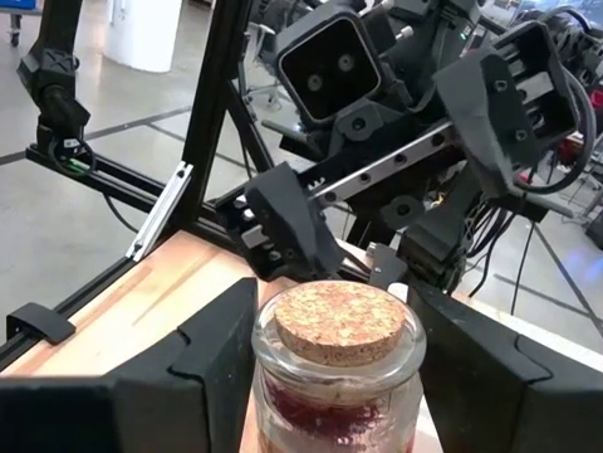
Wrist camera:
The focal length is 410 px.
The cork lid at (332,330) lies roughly 3 centimeters from the fingertips.
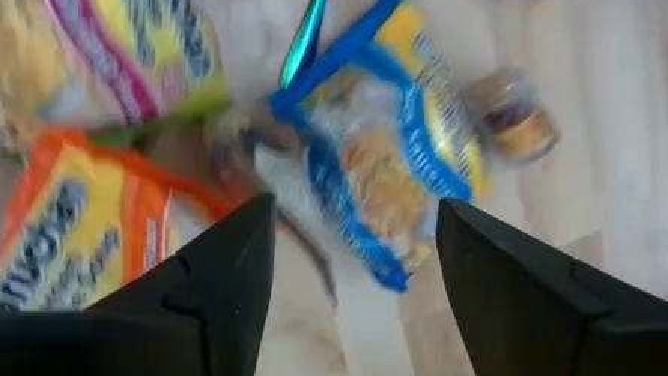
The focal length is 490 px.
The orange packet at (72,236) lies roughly 16 centimeters from the fingertips.
